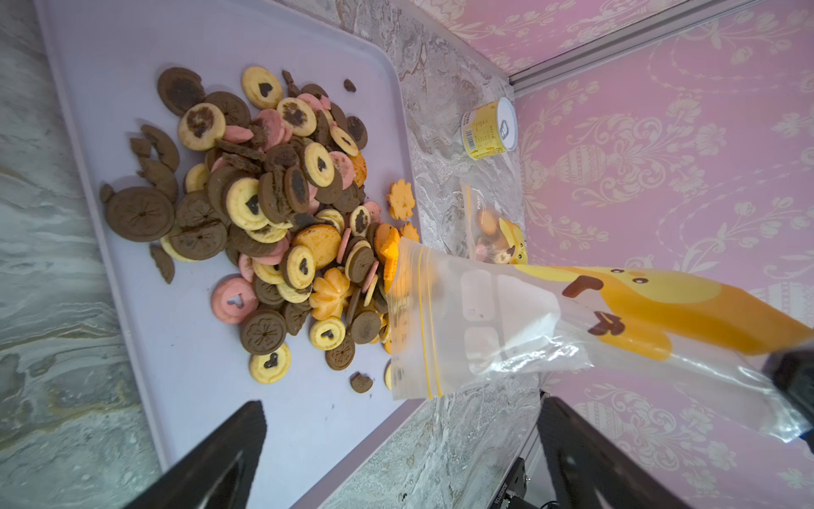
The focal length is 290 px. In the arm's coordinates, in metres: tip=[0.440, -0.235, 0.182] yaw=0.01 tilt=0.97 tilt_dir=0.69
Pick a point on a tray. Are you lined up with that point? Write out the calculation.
Tray: at (111, 43)
Where the gripper would land if lowered straight down: (232, 340)
Error right in the image: about -0.069 m
Error up in the image: about 0.167 m
Image right, in the arm's axes = (cos(yaw), sin(yaw)) = (cos(0.01), sin(0.01)) = (1.000, 0.010)
Image up, in the arm's axes = (-sin(yaw), cos(yaw)) = (-0.010, 1.000)
Move = error right * image right + error up * image up = -0.069 * (1.000, 0.010) + 0.167 * (-0.010, 1.000) = (-0.071, 0.166) m
New position = tip + move = (0.440, -0.235) + (-0.071, 0.166) = (0.369, -0.069) m
Distance to move = sqrt((-0.071)^2 + 0.166^2) = 0.181 m
Lined up (within 0.02 m)? 0.181 >= 0.02, so no
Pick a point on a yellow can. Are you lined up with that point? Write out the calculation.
Yellow can: at (490, 122)
Where the gripper would land if lowered straight down: (232, 340)
Error right in the image: about 0.318 m
Error up in the image: about 0.253 m
Image right, in the arm's axes = (cos(yaw), sin(yaw)) = (cos(0.01), sin(0.01)) = (1.000, 0.010)
Image up, in the arm's axes = (-sin(yaw), cos(yaw)) = (-0.010, 1.000)
Move = error right * image right + error up * image up = 0.318 * (1.000, 0.010) + 0.253 * (-0.010, 1.000) = (0.315, 0.256) m
New position = tip + move = (0.440, -0.235) + (0.315, 0.256) = (0.755, 0.021) m
Distance to move = sqrt(0.315^2 + 0.256^2) = 0.406 m
Lined up (within 0.02 m)? 0.406 >= 0.02, so no
